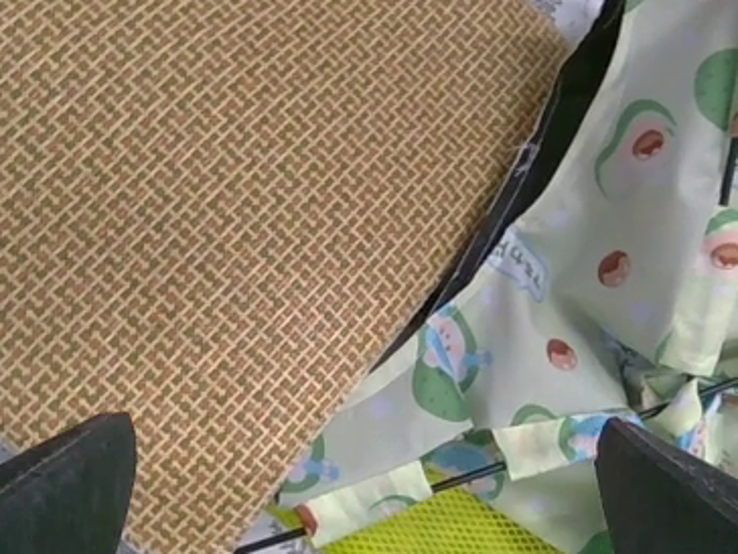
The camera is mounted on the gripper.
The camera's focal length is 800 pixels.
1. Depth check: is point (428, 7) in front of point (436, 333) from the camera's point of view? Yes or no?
No.
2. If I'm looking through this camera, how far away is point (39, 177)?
Estimated at 327 millimeters.
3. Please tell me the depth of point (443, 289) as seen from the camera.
I'd estimate 376 millimeters.
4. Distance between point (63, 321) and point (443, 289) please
Looks like 168 millimeters.
